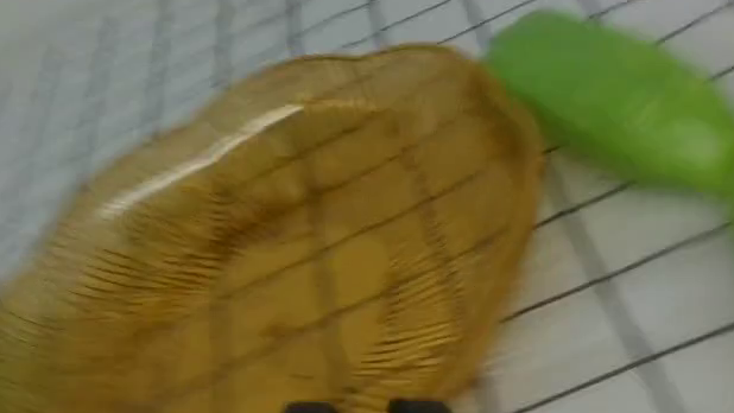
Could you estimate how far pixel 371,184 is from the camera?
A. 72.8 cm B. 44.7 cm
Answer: B.
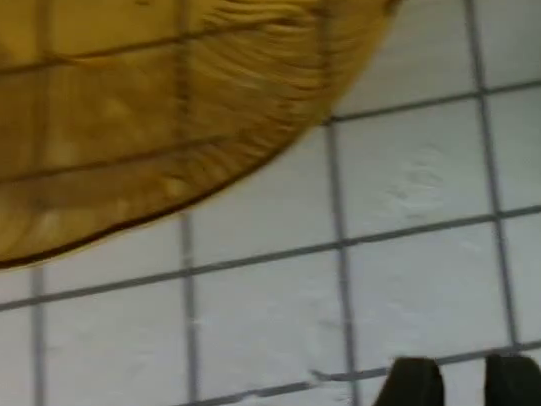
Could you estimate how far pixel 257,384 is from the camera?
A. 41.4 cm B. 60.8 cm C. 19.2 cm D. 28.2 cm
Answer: D.
